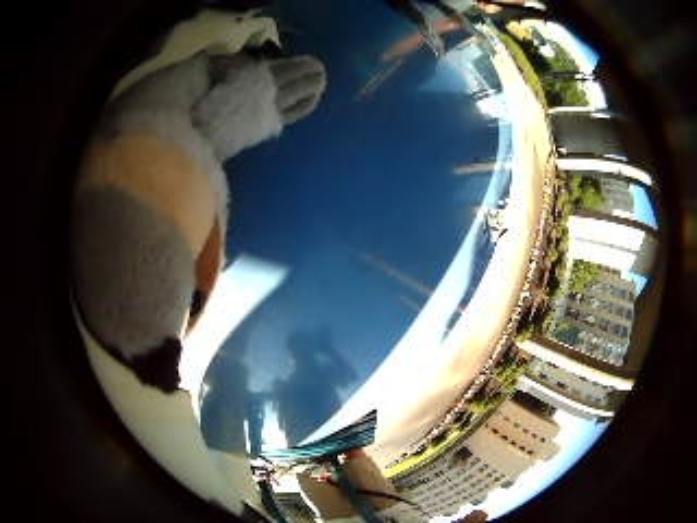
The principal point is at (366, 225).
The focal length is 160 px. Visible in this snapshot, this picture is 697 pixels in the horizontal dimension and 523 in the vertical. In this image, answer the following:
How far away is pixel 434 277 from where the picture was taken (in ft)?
0.311

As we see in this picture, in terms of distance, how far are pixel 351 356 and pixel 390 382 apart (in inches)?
2.18

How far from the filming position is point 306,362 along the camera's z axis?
0.069 metres

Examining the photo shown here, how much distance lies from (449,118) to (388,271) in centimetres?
10.5

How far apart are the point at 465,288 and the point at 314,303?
11.2 cm

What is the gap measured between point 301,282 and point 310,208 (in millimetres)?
30

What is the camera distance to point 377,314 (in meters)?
0.081

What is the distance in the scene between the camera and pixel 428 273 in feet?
0.300

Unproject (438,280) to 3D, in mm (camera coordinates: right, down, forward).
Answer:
(48, 24, 97)

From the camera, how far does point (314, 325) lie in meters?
0.068

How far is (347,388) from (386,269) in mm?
84

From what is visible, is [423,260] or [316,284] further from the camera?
[423,260]

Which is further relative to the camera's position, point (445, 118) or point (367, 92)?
point (445, 118)

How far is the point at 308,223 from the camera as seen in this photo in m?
0.061

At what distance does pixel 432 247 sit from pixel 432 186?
0.034 meters

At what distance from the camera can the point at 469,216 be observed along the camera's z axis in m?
0.101

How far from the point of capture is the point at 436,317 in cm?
10.4

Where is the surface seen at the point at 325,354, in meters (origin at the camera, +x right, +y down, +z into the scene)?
(-0.019, 0.057, 0.072)

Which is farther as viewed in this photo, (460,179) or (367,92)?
(460,179)

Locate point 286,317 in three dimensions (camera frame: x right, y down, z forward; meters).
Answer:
(-0.032, 0.031, 0.062)

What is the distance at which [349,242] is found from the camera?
6.9 cm
